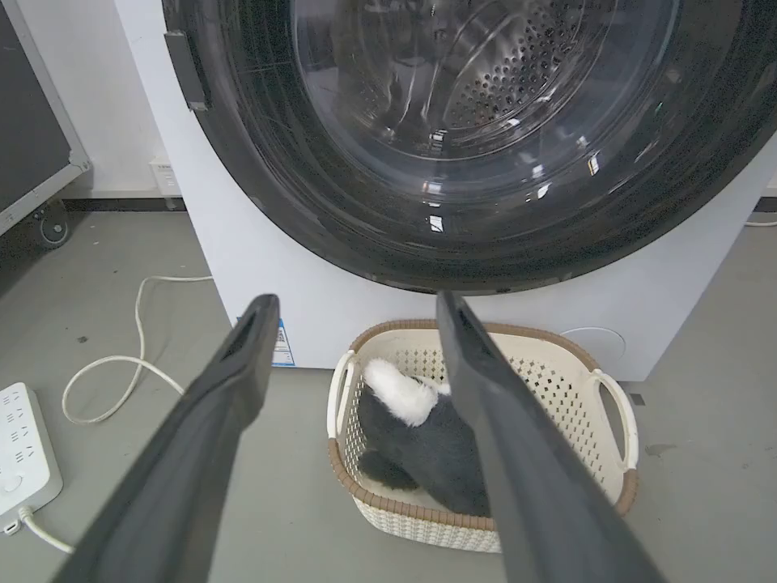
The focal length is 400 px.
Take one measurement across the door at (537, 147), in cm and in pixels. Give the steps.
Actual span ≈ 45.5 cm
Opposite edges: (212, 147), (762, 147)
Span in pixels = 762 - 212 = 550 px
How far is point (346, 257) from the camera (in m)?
0.41
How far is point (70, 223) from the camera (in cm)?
111.8
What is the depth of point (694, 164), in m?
0.31
